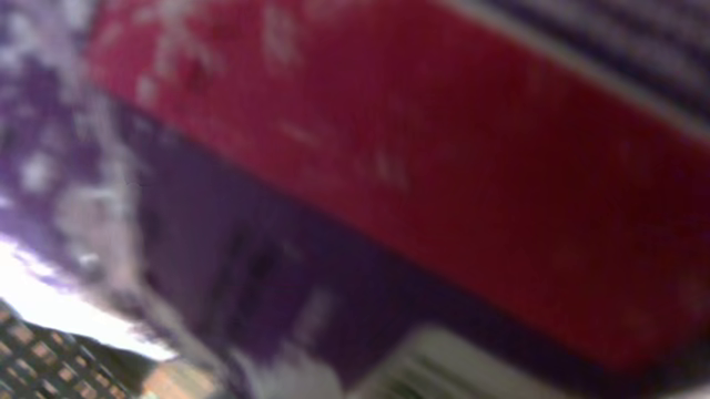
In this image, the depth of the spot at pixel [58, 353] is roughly 0.430m.
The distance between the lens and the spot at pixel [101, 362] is 0.462m.
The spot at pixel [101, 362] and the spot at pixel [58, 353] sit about 0.051m from each other.
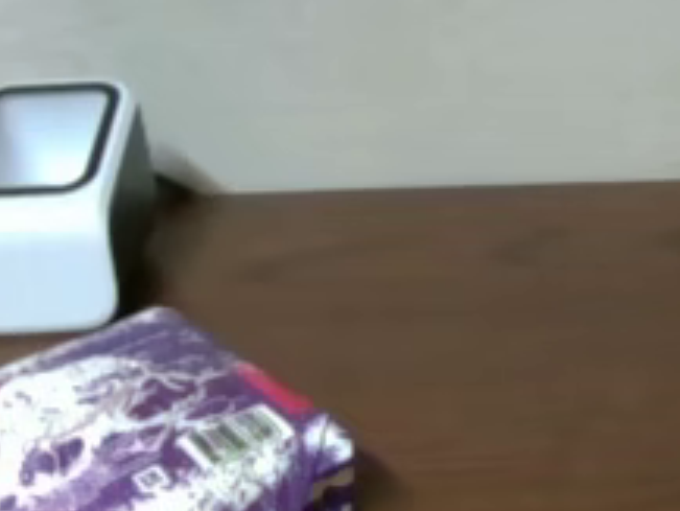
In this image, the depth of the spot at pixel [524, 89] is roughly 0.583m.
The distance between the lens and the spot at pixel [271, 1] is 0.583m.
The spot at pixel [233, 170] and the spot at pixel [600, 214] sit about 0.220m from each other.
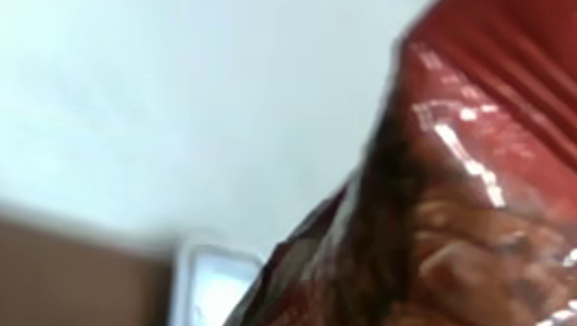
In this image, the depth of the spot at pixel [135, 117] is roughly 0.574m.
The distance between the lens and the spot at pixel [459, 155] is 0.074m.
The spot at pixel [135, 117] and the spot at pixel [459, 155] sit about 0.518m from each other.
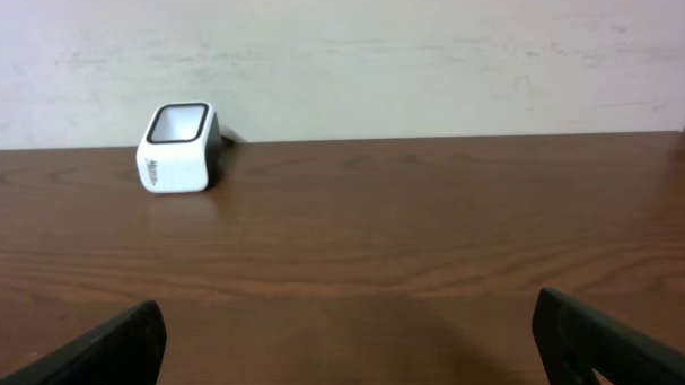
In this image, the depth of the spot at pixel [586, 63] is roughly 0.551m.
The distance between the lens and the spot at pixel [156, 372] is 0.089m.
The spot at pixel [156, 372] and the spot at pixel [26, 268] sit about 0.387m from each other.
